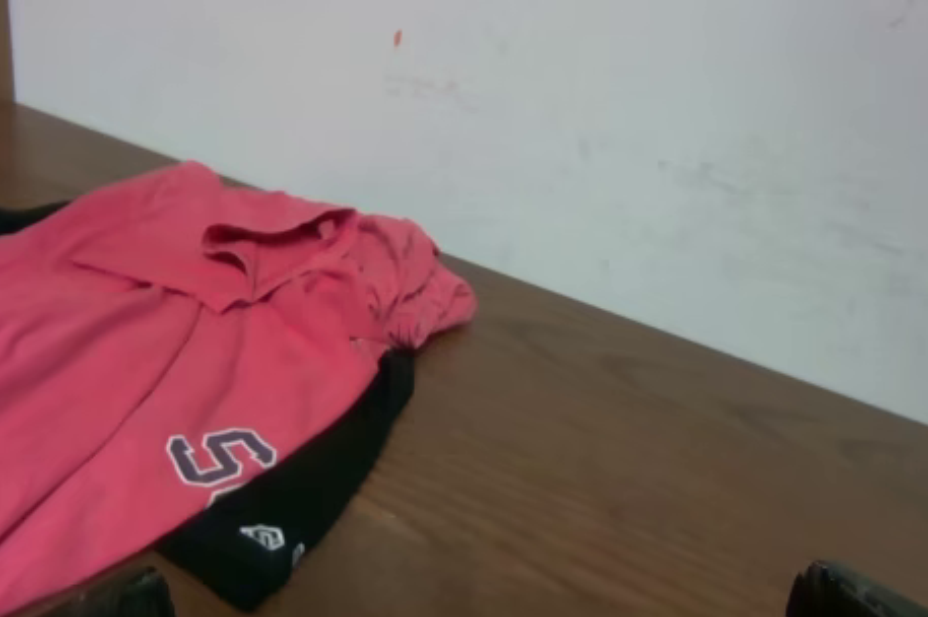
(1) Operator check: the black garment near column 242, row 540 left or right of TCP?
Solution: The black garment near column 242, row 540? left.
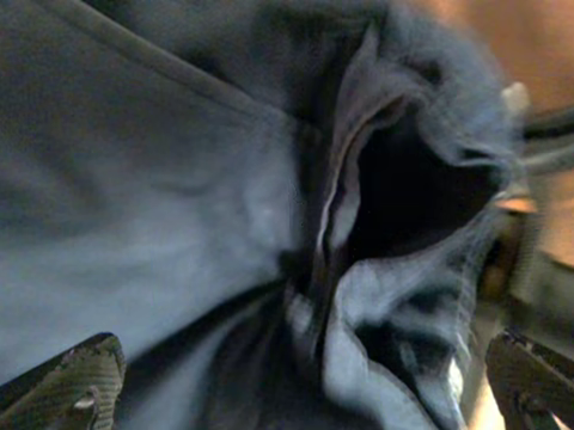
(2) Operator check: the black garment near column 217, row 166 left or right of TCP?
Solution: The black garment near column 217, row 166? left.
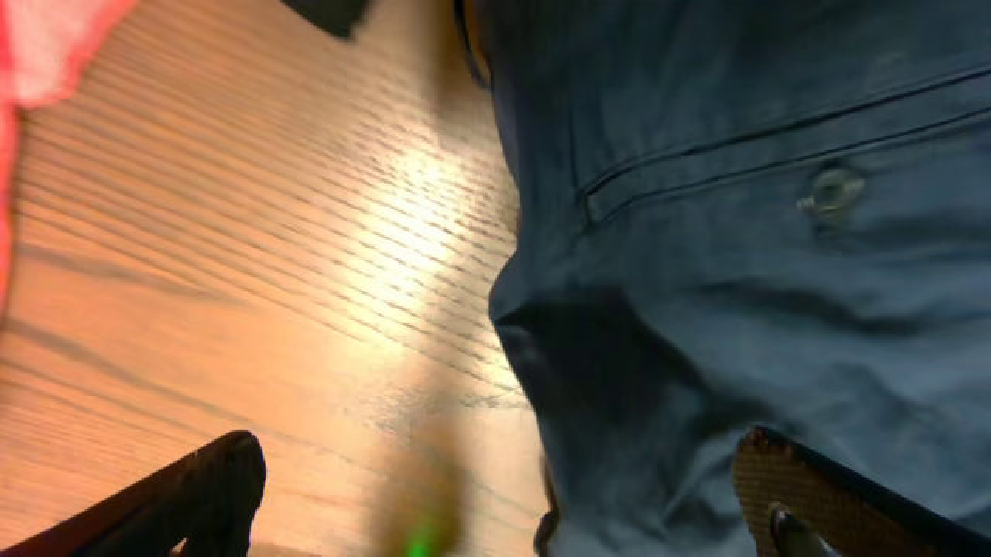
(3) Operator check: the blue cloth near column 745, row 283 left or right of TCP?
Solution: The blue cloth near column 745, row 283? right.
